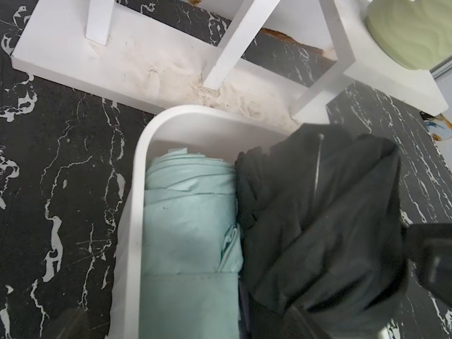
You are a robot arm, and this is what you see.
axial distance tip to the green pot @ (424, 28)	23.2 cm
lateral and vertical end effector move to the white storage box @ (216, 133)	2.1 cm to the right, 2.0 cm up
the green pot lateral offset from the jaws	23.2 cm to the right
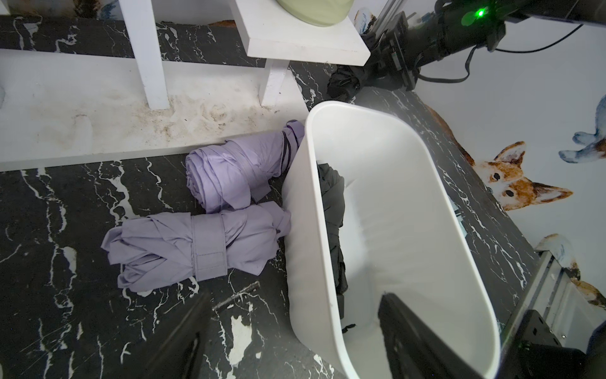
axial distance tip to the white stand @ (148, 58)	19.7 cm
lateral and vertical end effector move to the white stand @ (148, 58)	15.8 cm to the left, 9.9 cm up
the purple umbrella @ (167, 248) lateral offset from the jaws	11.5 cm to the left
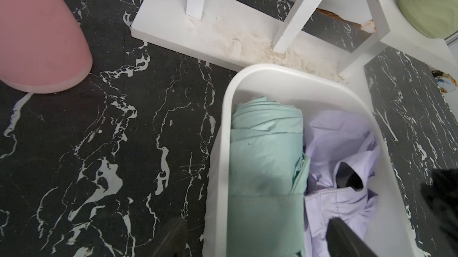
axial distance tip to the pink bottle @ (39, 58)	11.7 cm
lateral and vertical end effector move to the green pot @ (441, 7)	23.7 cm to the right, 9.6 cm up
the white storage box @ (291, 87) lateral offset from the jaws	3.3 cm to the right
